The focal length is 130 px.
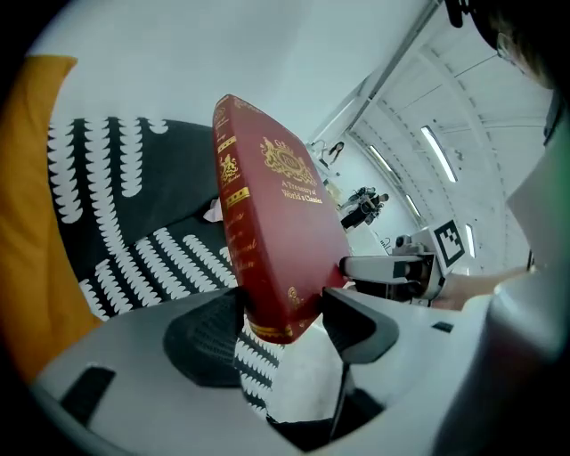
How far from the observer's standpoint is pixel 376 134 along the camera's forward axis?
3161 mm

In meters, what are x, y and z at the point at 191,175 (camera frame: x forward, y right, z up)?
(0.300, -0.261, 0.143)

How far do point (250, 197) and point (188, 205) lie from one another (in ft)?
1.28

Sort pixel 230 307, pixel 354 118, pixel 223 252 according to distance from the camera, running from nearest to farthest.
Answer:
1. pixel 230 307
2. pixel 223 252
3. pixel 354 118

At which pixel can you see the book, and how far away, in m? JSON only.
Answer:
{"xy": [276, 222], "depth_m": 0.091}

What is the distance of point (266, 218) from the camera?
85mm

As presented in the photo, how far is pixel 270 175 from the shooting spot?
0.10 metres

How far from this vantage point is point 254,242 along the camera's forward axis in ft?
0.25

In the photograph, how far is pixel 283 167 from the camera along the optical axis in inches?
4.53

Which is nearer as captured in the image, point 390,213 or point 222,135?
point 222,135

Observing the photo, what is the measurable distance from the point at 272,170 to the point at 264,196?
0.095 feet

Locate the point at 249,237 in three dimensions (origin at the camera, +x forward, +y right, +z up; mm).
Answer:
(78, -23, -6)

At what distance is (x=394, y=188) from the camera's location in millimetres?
4162

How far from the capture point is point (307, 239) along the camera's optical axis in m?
0.11

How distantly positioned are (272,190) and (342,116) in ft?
11.44

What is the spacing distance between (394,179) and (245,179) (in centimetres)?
590.4

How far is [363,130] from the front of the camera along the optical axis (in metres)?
3.56
